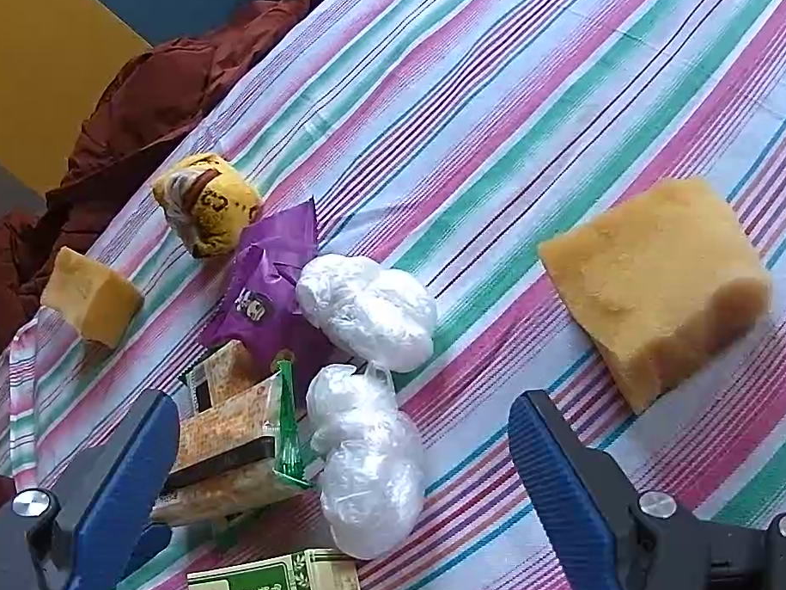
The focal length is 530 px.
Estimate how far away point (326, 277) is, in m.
0.230
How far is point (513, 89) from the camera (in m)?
0.264
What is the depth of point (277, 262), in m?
0.271
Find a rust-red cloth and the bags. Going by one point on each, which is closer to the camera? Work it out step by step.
Rust-red cloth: at (181, 79), depth: about 55.3 cm
Bags: at (368, 312), depth: about 21.3 cm
Depths: 21.3 < 55.3
Closer to the camera: bags
